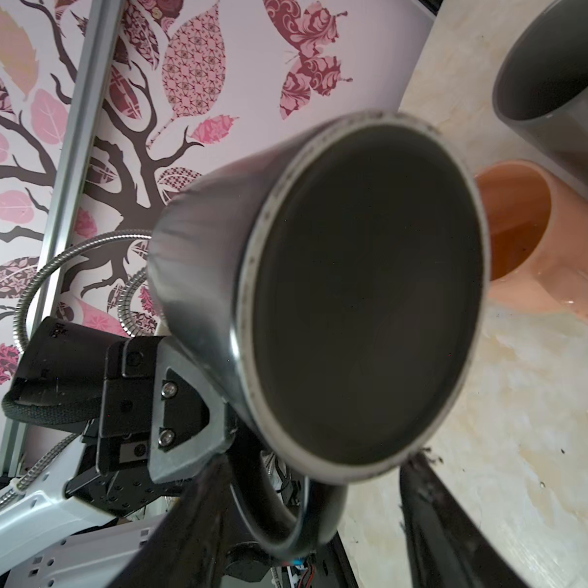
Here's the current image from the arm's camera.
- If the gripper pushed the orange mug seen at (552, 243) sideways away from itself, which way would the orange mug seen at (552, 243) slide, right or left, from the camera's view?
= right
- To look directly at the orange mug seen at (552, 243), should a person facing the camera head-on turn right or left?
= left
